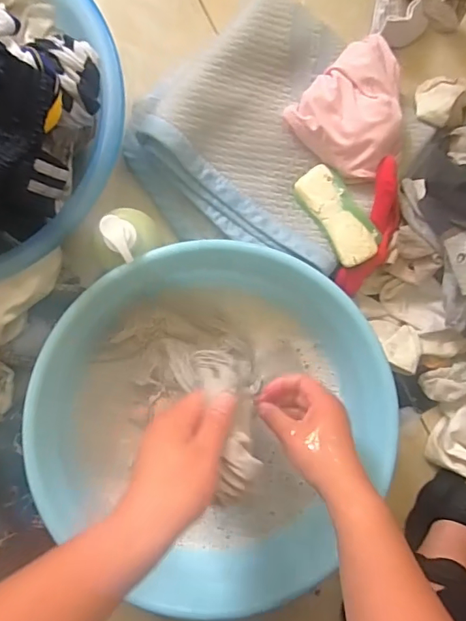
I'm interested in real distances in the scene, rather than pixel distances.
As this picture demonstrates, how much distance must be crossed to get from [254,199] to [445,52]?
33.8cm

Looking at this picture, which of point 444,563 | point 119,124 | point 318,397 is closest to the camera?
point 318,397

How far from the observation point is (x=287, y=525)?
516mm

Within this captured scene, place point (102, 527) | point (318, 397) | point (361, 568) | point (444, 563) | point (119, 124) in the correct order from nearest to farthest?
point (102, 527)
point (361, 568)
point (318, 397)
point (119, 124)
point (444, 563)

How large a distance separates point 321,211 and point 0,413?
16.99 inches

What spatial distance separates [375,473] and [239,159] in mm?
376

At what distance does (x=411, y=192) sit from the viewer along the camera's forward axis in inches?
21.73

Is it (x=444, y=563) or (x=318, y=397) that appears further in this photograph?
(x=444, y=563)

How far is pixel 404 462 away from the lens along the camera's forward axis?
2.009 feet

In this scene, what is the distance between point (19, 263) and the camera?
47.1 centimetres

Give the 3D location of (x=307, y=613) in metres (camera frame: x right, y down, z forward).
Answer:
(0.087, 0.356, 0.561)

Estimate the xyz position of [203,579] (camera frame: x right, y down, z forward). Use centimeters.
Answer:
(-3.1, 27.8, 49.2)

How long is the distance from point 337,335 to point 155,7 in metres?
0.48

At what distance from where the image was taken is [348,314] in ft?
1.53

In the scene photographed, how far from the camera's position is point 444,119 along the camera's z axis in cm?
58.3

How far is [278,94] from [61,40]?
0.24 meters

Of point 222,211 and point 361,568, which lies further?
point 222,211

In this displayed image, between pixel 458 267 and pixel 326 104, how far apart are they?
23.0 centimetres

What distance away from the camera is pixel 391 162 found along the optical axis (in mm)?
538

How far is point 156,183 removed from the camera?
1.898ft

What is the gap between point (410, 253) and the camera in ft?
1.82

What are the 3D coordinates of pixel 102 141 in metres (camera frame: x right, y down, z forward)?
(-0.130, -0.168, 0.476)

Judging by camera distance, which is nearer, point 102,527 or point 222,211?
point 102,527
